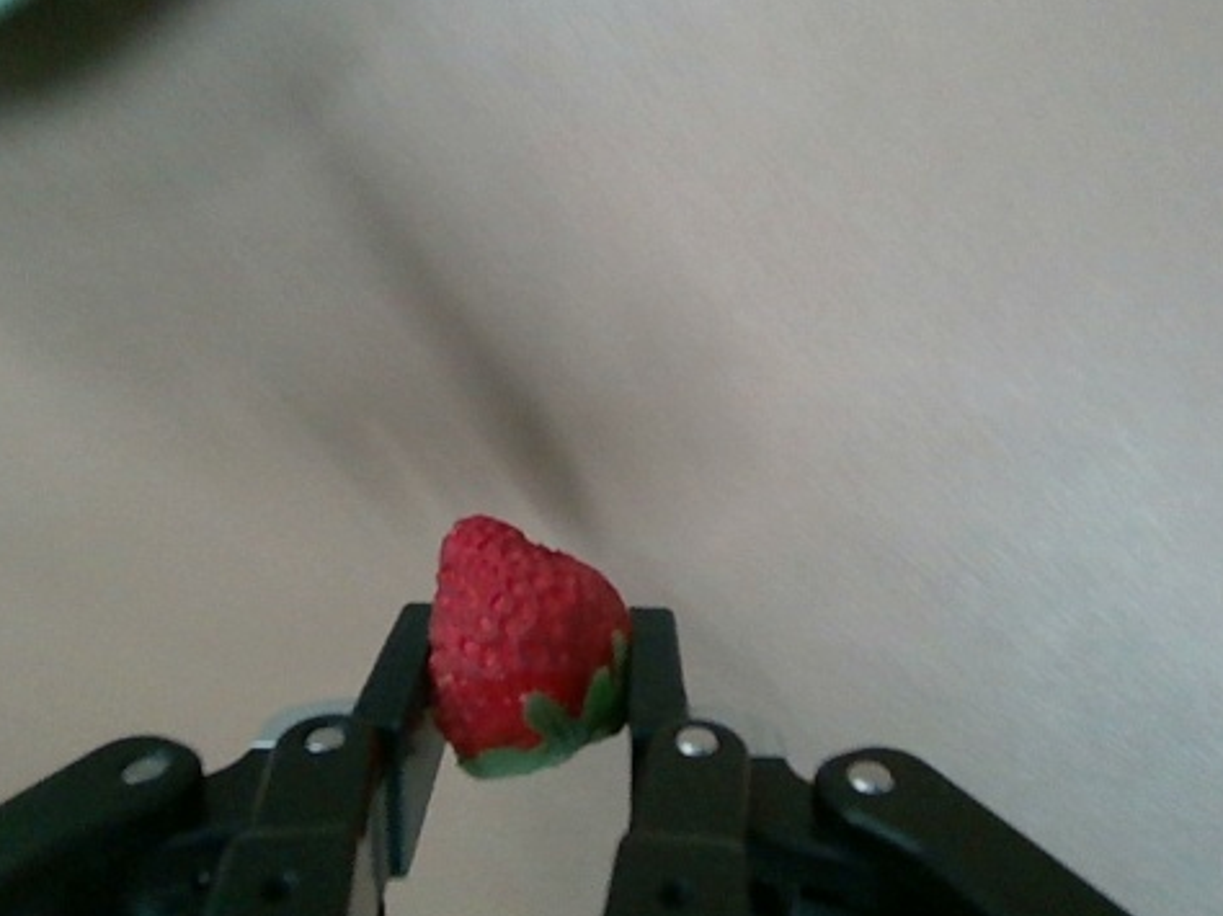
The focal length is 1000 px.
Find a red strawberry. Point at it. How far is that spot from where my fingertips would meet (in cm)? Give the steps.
Where the fingertips would meet: at (536, 704), depth ≈ 16.4 cm
Red strawberry: at (530, 625), depth ≈ 13.6 cm
Ahead = object depth - fingertip depth = 13.6 - 16.4 = -2.8 cm
Right of the fingertips ≈ 0.1 cm
Down from the fingertips ≈ -2.2 cm
Straight-line distance = sqrt(ahead^2 + right^2 + down^2) = sqrt((-2.8)^2 + 0.1^2 + (-2.2)^2) = 3.6 cm
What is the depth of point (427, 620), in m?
0.153
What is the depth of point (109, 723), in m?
0.222
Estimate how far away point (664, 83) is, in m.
0.192
